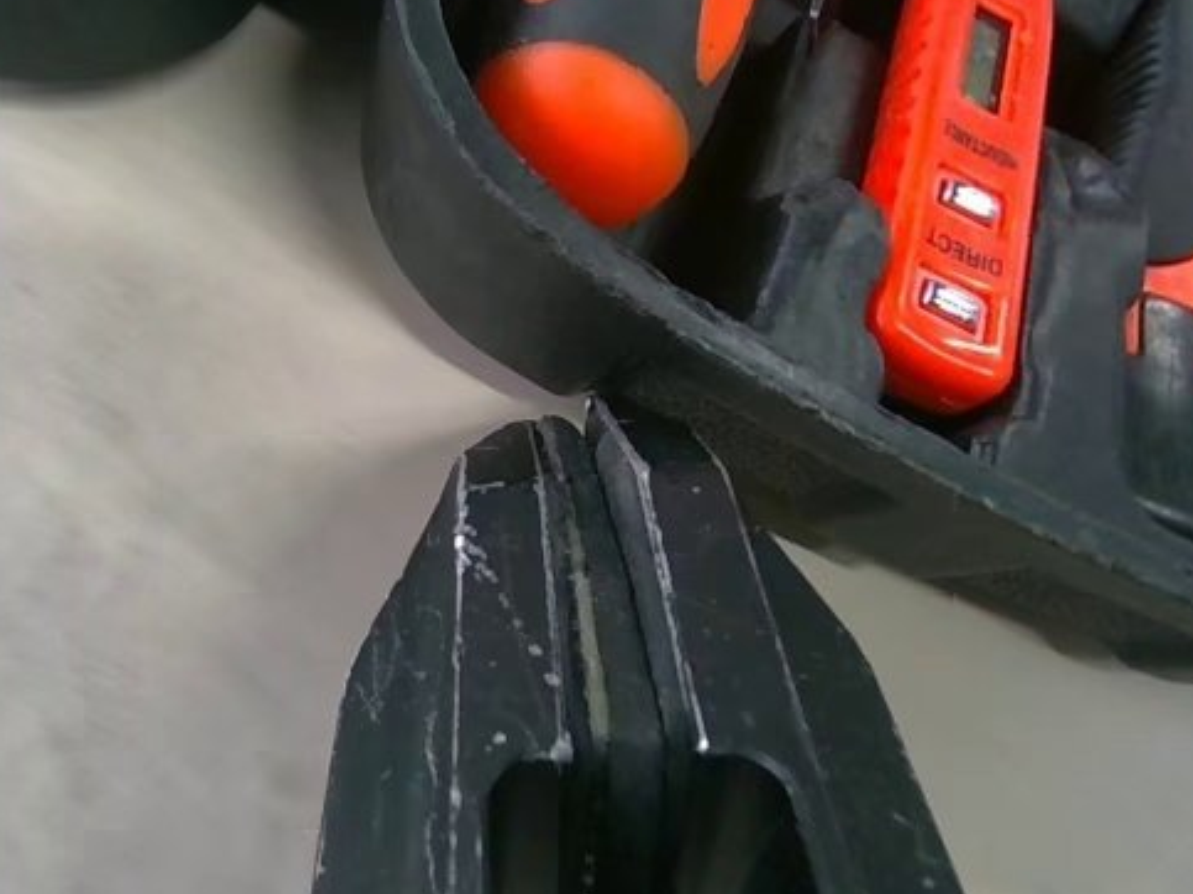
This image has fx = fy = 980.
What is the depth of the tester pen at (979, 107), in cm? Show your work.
Physical span ≈ 1.9 cm
Opposite edges: (883, 98), (1043, 114)
Apparent span = √((1043 - 883)² + (114 - 98)²) = 161 px
Distance = focal length · physical span / apparent span = 980 · 1.9 / 161 = 11.6 cm
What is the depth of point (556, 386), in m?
0.101
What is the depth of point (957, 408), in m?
0.098
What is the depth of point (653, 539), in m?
0.069
